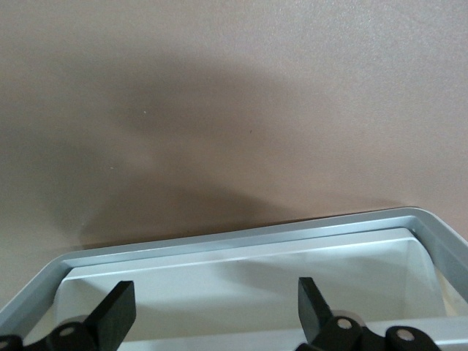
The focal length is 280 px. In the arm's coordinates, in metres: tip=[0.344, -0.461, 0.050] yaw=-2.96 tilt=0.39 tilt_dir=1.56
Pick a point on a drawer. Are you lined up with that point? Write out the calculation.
Drawer: at (241, 245)
Where the gripper would land: (225, 244)
Offset right in the image ≈ 0.012 m
Offset up in the image ≈ -0.001 m
Image right, in the arm's axes = (cos(yaw), sin(yaw)) = (cos(-2.96), sin(-2.96)) = (-0.984, -0.181)
Image up, in the arm's axes = (-sin(yaw), cos(yaw)) = (0.181, -0.984)
Move = offset right × image right + offset up × image up = 0.012 × (-0.984, -0.181) + (-0.001) × (0.181, -0.984) = (-0.012, -0.001) m
Goal = tip + move = (0.344, -0.461) + (-0.012, -0.001) = (0.332, -0.462) m
Length of the move = √((-0.012)² + (-0.001)²) = 0.012 m
Lined up (within 0.02 m)? 0.012 < 0.02, so yes
